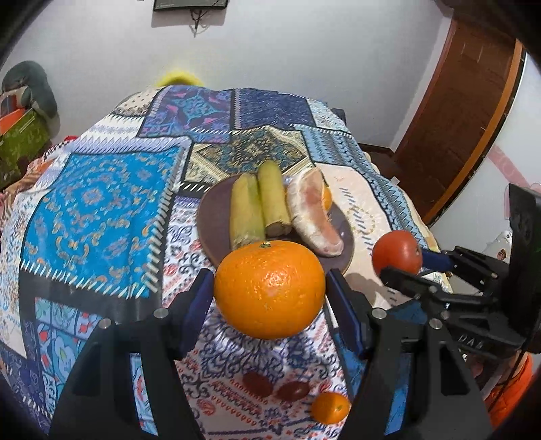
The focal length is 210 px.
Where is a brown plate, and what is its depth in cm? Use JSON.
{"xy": [213, 213], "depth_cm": 23.7}
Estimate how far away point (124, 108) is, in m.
0.331
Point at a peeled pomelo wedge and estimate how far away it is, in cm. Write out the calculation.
Position in the image: (310, 222)
Edges: (299, 173), (324, 256)
Size in pixels = √((324 − 299)² + (256 − 173)²) = 87 px
Real size ≈ 9.7 cm
Distance = focal length × real size / size in pixels = 210 × 9.7 / 87 = 23.4 cm
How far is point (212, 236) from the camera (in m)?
0.214
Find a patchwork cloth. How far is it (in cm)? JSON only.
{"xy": [102, 239], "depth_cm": 18.4}
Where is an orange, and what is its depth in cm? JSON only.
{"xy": [269, 286], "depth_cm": 9.5}
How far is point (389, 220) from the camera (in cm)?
31.9
